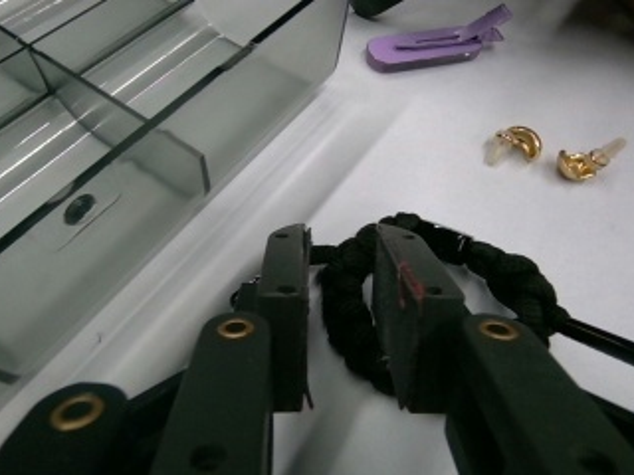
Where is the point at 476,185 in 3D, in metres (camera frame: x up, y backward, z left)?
(0.016, -0.135, -0.049)

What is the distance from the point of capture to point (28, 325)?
79 millimetres

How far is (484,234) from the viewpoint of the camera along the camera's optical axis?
0.127 m

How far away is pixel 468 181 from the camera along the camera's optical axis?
136 millimetres

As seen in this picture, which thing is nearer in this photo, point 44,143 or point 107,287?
point 107,287

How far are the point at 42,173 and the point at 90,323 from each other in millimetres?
48

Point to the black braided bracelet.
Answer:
(514, 282)

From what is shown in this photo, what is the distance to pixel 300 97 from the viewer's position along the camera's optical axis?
13.0 cm

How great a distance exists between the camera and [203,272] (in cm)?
11.1

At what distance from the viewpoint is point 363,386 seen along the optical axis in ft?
0.334

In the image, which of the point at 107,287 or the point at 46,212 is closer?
the point at 46,212

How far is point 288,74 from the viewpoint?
11.0cm

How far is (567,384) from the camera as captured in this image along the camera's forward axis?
0.054 metres

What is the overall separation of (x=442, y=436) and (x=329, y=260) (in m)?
0.048

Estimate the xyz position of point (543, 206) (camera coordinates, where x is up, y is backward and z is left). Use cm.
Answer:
(0.9, -13.4, -6.9)

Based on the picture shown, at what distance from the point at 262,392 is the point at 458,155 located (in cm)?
11.2

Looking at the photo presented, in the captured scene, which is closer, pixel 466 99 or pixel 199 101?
pixel 199 101

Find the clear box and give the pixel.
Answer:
(125,139)

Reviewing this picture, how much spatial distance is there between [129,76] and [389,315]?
11.7cm
